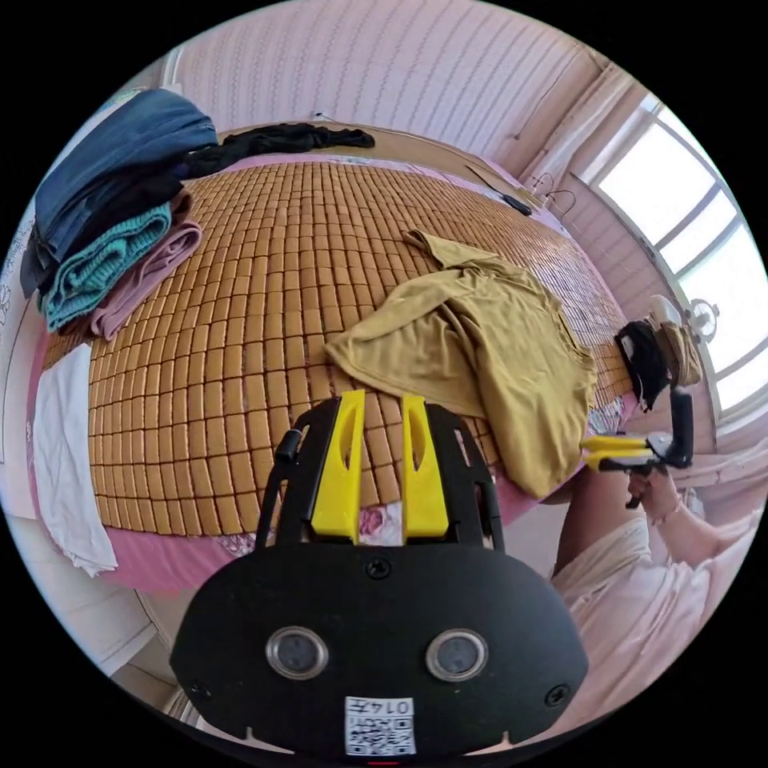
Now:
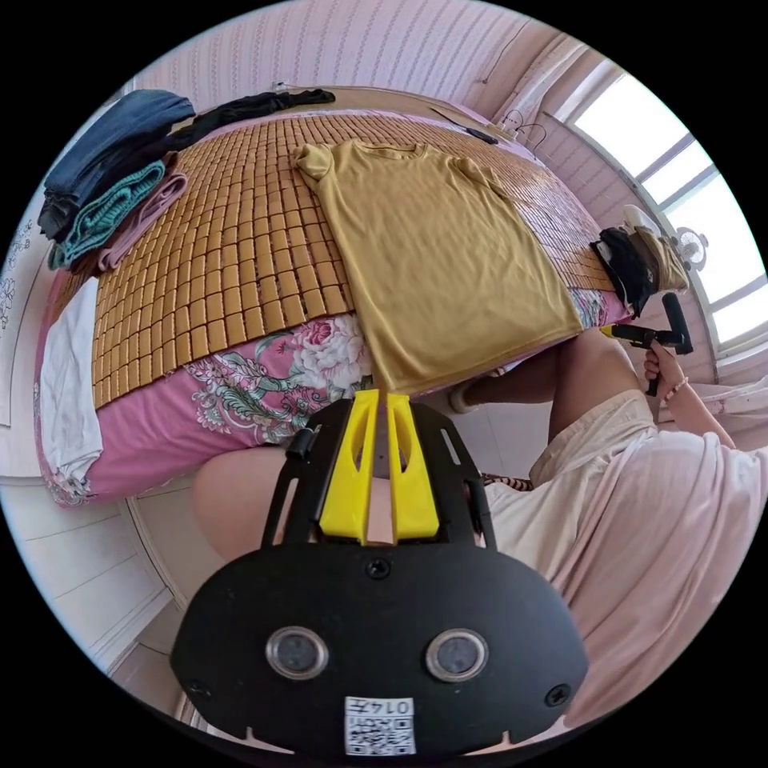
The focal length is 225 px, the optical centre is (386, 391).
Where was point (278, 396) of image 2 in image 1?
hidden
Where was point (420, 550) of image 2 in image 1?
on the gripper
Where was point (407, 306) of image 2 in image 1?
hidden
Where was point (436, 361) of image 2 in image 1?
hidden
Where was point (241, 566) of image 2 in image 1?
on the gripper
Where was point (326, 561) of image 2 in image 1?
on the gripper
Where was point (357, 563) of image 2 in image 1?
on the gripper
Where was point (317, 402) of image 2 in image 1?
hidden
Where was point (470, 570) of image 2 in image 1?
on the gripper
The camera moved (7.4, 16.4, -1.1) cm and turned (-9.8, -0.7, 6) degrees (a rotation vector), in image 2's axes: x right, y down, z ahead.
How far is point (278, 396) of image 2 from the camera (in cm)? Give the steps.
Match in image 1: hidden, so can't triangulate
Depth by eye ≈ 22.8 cm
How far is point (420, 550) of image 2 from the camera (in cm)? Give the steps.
Match in image 1: it moves with the camera, so can't triangulate
Depth by eye ≈ 4.9 cm
